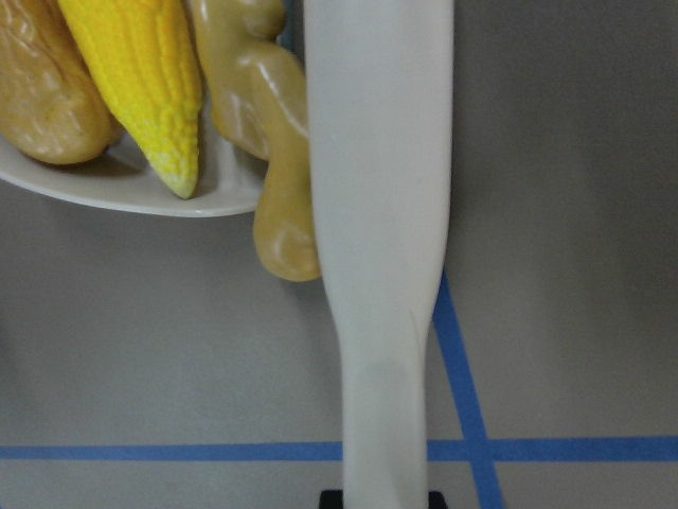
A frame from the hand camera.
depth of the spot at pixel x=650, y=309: 6.6 in
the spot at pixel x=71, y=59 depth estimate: 7.6 in
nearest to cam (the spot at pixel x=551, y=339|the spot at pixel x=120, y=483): The spot at pixel x=551, y=339
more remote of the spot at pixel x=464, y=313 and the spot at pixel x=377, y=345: The spot at pixel x=464, y=313
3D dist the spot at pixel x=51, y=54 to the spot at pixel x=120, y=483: 10.1 in
